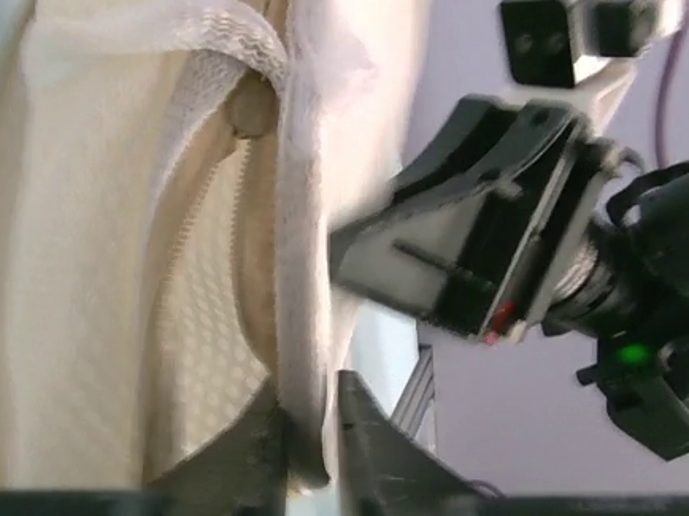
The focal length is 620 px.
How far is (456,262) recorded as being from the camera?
0.230 m

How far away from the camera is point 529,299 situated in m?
0.235

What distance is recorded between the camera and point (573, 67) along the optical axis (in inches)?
10.42

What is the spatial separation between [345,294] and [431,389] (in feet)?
2.265

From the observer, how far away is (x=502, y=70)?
0.692 metres

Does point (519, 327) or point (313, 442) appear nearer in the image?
point (313, 442)

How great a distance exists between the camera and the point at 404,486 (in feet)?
0.257

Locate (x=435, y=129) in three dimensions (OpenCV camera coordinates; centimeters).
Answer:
(10.4, -14.8, 73.5)

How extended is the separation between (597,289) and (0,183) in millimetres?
231

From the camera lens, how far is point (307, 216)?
0.119m

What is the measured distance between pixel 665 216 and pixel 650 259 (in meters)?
0.019

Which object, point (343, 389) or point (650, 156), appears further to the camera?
point (650, 156)

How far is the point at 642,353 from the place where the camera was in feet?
0.966

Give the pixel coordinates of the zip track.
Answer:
(180, 242)

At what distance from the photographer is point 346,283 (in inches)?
7.95

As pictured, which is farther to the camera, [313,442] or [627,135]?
[627,135]

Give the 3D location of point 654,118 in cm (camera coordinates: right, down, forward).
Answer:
(31.9, -14.3, 66.2)
